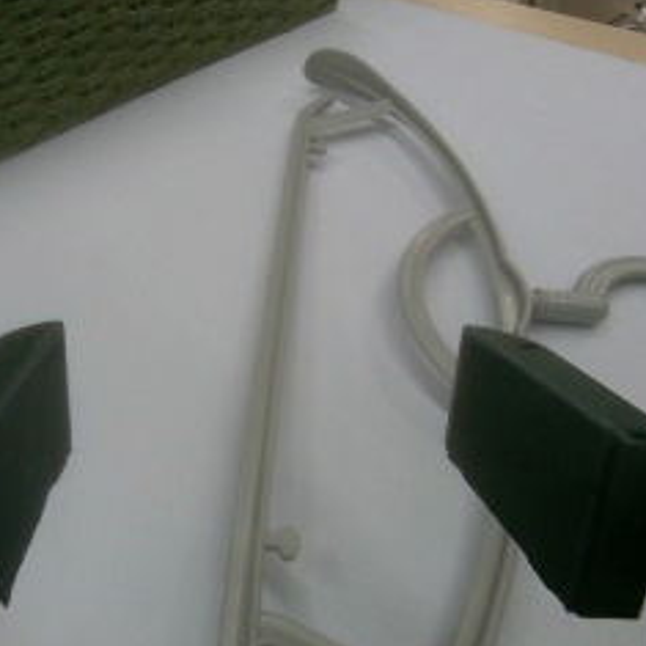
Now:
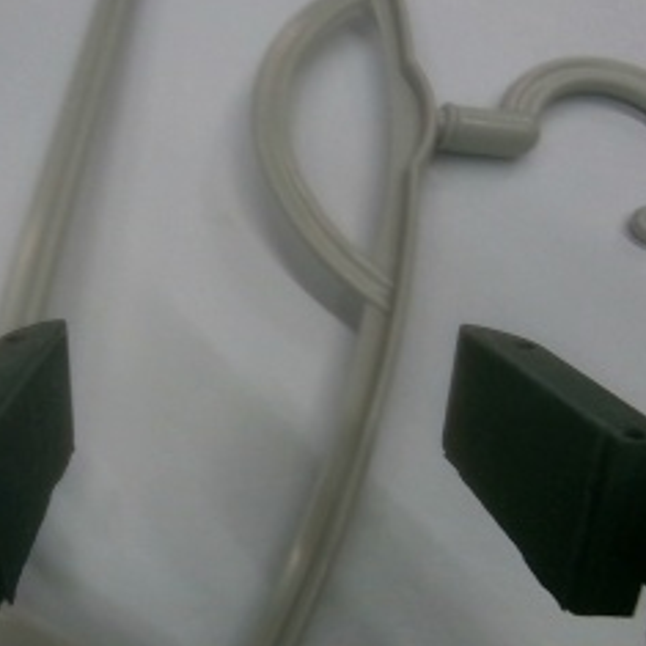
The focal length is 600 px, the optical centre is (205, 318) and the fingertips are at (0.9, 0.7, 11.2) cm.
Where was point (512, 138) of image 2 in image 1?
[589, 311]
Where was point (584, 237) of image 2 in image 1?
out of view
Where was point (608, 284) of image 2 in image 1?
out of view
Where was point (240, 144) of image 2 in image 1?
[388, 315]
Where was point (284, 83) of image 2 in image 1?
[417, 276]
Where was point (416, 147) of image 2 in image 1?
[519, 317]
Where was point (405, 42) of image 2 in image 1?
[499, 248]
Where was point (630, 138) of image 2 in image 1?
out of view
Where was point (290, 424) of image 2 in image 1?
[453, 510]
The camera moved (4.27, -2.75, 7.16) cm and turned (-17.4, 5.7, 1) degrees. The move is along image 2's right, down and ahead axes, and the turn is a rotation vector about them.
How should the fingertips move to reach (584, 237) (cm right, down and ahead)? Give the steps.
In image 1: out of view, so can't triangulate
Depth ≈ 16.2 cm
Right of the camera = (x - centre x) · depth / focal length = (584 - 205) · 16.2 / 600 = 10.2 cm
Down from the camera = (y - centre y) · depth / focal length = (237 - 318) · 16.2 / 600 = -2.2 cm
Offset = (right, down, depth) - fingertips = (10.2, -2.2, 16.2) - (0.9, 0.7, 11.2) = (9.3, -2.9, 5.0) cm
Would closing now pinch that exact spot? no
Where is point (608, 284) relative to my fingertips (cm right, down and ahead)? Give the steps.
In image 1: out of view, so can't triangulate
Depth ≈ 15.6 cm
Right of the camera = (x - centre x) · depth / focal length = (608 - 205) · 15.6 / 600 = 10.5 cm
Down from the camera = (y - centre y) · depth / focal length = (284 - 318) · 15.6 / 600 = -0.9 cm
Offset = (right, down, depth) - fingertips = (10.5, -0.9, 15.6) - (0.9, 0.7, 11.2) = (9.6, -1.6, 4.4) cm
Would closing now pinch that exact spot? no
